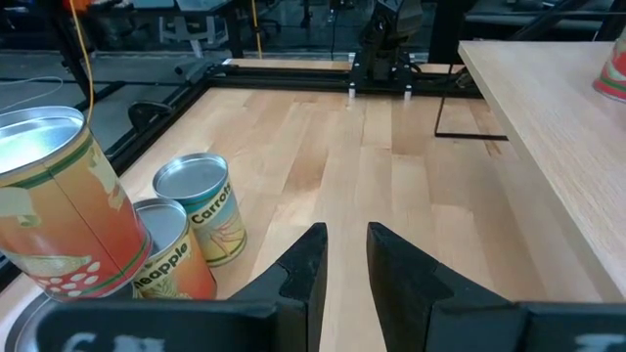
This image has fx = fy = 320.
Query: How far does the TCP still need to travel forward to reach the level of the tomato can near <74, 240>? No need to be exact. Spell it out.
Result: four centimetres
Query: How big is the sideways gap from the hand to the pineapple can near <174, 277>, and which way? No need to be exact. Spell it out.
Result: left: twelve centimetres
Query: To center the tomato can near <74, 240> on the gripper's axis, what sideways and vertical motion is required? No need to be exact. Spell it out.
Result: left: thirteen centimetres, down: three centimetres
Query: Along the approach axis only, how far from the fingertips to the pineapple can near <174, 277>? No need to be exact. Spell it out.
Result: ten centimetres
